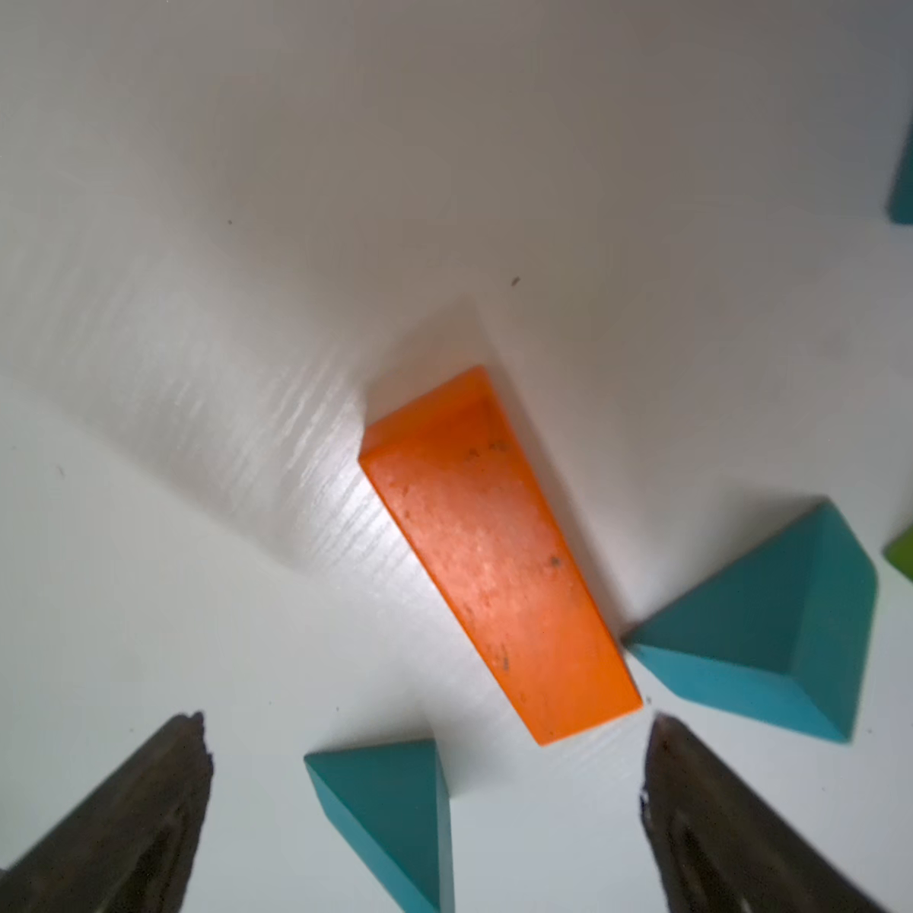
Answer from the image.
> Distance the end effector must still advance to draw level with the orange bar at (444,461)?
Roughly 2.4 cm.
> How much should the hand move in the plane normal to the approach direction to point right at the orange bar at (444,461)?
Right 0.4 cm and up 4.3 cm.
